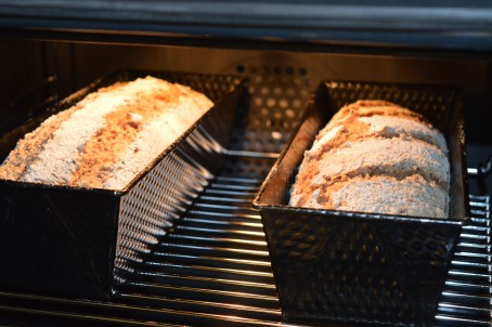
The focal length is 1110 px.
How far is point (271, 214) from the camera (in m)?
0.688
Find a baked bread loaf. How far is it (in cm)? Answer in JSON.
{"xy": [376, 164], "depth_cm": 76.9}
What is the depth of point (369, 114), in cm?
87.2
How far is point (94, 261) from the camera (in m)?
0.730
